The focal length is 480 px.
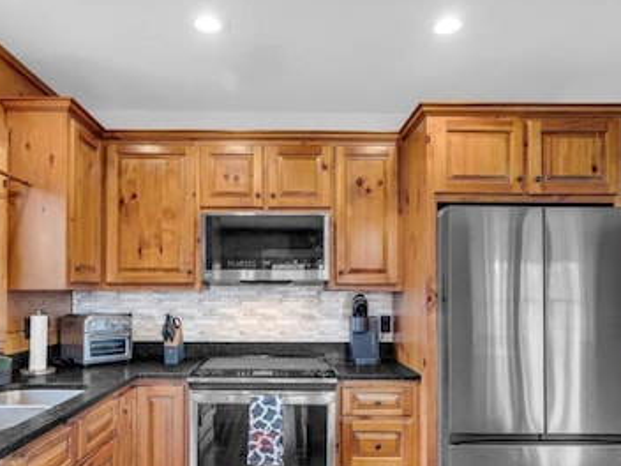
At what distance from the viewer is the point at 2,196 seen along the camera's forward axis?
7.78 ft

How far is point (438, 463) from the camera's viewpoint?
94.4 inches

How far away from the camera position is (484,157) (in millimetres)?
2649

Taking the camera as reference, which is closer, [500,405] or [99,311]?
[500,405]

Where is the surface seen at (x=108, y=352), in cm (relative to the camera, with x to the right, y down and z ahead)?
(-121, 71, 275)

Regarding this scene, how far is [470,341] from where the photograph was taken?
2.35 metres

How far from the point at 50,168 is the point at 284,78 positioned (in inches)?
51.9

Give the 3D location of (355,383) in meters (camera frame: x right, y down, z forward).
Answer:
(0.24, 0.83, 2.58)

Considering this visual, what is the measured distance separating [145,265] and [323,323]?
1.21m

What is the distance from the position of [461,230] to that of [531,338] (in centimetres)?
62

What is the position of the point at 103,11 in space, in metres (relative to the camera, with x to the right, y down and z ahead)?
(-0.87, -0.91, 2.07)

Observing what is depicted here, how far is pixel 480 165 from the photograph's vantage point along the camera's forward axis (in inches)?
104

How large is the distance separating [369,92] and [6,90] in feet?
6.32

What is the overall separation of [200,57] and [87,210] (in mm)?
1053

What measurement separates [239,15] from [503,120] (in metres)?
1.46

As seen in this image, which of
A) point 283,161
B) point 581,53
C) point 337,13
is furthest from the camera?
point 283,161

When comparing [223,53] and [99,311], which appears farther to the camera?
[99,311]

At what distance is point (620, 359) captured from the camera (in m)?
2.38

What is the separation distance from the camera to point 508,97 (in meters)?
3.06

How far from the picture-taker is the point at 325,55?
2471 millimetres

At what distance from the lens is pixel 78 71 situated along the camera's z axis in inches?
102

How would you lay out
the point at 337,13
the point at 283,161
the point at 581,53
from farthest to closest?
the point at 283,161, the point at 581,53, the point at 337,13
